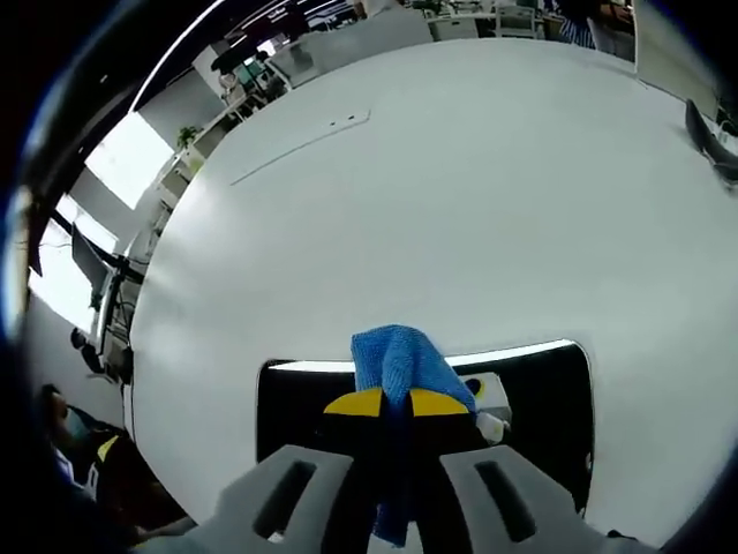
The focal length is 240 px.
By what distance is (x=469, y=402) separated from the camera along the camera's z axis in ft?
0.34

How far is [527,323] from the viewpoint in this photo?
123mm

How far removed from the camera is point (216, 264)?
269mm

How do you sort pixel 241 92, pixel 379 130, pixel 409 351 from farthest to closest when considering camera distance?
pixel 241 92, pixel 379 130, pixel 409 351

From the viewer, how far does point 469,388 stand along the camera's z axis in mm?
112

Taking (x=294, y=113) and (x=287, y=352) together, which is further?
(x=294, y=113)

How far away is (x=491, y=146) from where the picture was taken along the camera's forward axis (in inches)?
7.66

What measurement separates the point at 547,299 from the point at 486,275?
44 mm

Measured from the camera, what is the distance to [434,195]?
7.42 inches

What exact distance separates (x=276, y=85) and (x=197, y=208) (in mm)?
2890

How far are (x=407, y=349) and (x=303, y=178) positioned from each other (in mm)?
252

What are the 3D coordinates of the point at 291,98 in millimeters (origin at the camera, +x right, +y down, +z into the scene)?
(-281, -571, 566)

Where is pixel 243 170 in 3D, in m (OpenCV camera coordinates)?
(-0.266, -0.214, 0.383)

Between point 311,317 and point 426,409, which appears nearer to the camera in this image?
point 426,409

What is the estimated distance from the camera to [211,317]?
0.749 feet

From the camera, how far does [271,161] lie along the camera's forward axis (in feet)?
1.13

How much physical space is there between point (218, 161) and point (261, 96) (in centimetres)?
278.2

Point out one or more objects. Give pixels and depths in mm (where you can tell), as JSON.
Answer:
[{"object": "worktop", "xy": [461, 185], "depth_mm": 184}, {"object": "mirror", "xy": [300, 398]}]
